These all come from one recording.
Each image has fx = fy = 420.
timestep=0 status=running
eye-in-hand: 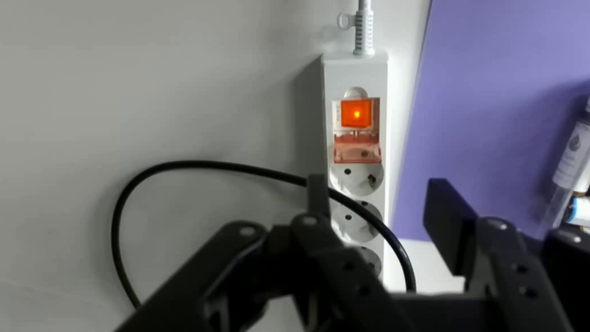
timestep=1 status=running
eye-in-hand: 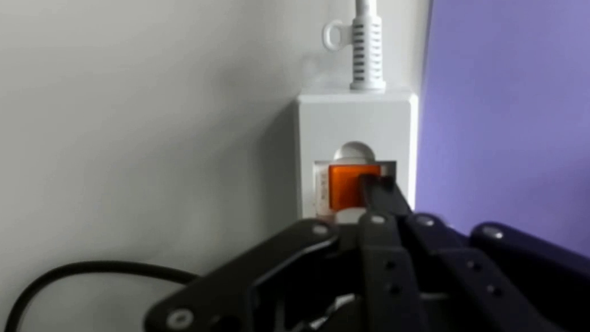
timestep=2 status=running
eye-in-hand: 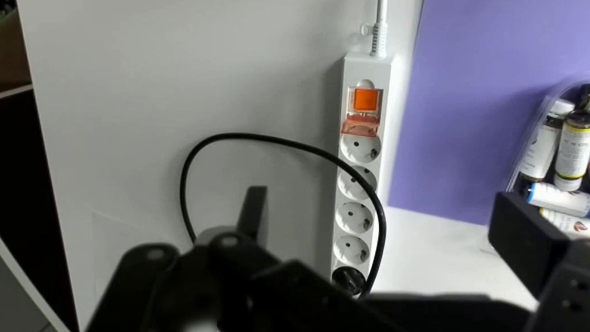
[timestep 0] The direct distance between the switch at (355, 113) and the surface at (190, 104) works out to 14 centimetres.
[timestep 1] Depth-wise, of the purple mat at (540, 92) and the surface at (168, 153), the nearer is the purple mat at (540, 92).
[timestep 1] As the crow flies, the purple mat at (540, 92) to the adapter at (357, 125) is 9 centimetres.
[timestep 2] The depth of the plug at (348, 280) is 50 centimetres.
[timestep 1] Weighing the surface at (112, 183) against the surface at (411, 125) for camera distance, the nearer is the surface at (411, 125).
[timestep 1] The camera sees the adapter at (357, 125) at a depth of 16 centimetres.
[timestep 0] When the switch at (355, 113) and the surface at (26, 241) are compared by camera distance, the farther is the surface at (26, 241).
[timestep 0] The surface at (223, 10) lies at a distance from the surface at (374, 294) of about 28 centimetres.
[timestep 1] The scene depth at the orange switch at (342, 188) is 17 centimetres.
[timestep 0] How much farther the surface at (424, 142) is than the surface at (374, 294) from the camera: 25 centimetres.
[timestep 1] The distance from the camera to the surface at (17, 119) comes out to 24 centimetres.
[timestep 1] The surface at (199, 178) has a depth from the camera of 23 centimetres.
